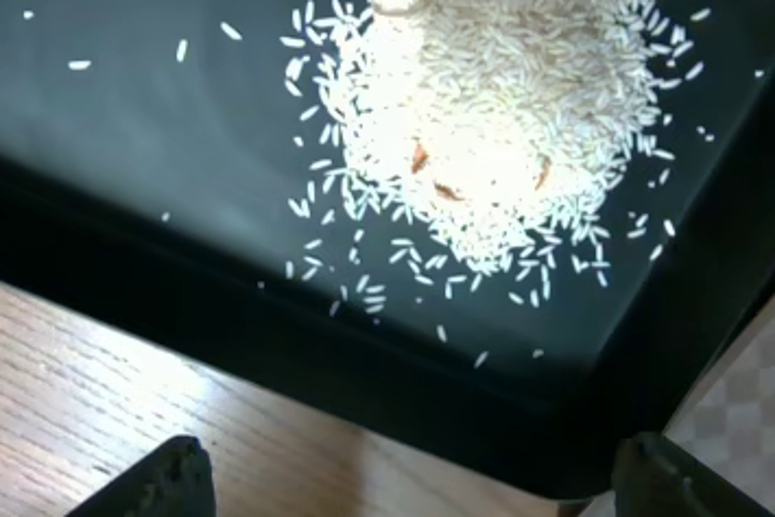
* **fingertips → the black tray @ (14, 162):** 7.3in
